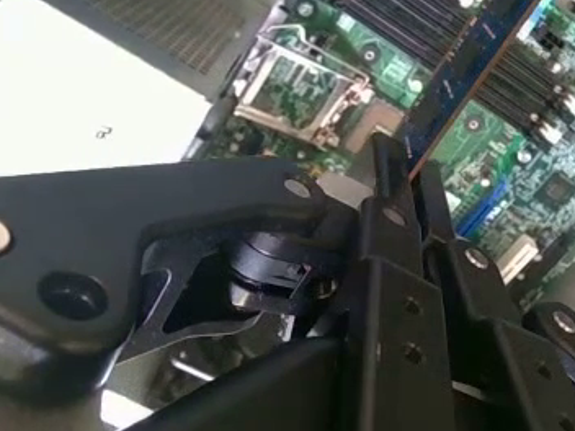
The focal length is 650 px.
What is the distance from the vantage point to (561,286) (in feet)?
1.376

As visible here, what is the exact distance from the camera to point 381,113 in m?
0.375

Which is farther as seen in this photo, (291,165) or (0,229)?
(291,165)

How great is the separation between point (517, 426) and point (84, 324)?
5.2 centimetres

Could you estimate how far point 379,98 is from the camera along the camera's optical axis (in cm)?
36.9

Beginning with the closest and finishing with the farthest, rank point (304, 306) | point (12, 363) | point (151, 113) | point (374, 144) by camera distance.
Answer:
1. point (12, 363)
2. point (304, 306)
3. point (374, 144)
4. point (151, 113)

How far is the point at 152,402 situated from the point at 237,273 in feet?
0.700

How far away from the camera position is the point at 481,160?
0.385m

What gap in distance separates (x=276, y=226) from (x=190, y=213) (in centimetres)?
1.6

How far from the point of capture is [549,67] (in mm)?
343

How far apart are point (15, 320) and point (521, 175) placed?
1.192ft

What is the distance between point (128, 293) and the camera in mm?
77

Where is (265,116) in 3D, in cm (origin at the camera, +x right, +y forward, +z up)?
(-1.2, 37.0, 5.6)

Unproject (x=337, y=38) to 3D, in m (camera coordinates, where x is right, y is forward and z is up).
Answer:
(0.028, 0.357, 0.099)

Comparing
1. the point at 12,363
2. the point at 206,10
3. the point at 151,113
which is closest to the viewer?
the point at 12,363

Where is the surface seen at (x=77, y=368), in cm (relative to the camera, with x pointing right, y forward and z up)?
(-2.1, 7.0, -1.6)

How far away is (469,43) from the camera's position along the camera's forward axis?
150 millimetres

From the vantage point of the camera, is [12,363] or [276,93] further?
[276,93]

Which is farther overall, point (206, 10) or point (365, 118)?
point (365, 118)

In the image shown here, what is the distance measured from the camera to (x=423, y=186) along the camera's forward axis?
142 millimetres

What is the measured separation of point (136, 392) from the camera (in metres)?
0.303
